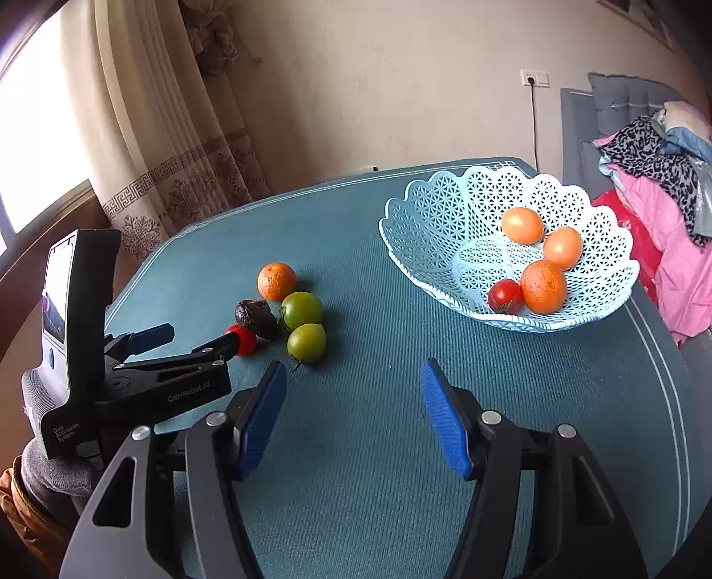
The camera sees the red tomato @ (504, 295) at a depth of 17.0 cm.
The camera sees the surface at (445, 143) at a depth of 119.3 cm.
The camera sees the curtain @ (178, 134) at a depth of 67.1 cm.
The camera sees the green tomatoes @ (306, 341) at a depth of 19.5 cm.
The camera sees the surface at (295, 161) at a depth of 132.4 cm.
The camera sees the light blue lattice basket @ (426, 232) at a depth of 24.9 cm.
